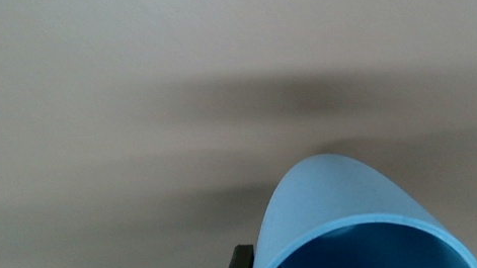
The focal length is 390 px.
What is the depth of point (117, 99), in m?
0.256
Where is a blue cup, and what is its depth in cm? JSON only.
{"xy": [345, 235], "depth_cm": 23.1}
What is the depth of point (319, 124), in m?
0.269
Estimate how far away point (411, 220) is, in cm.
12.3
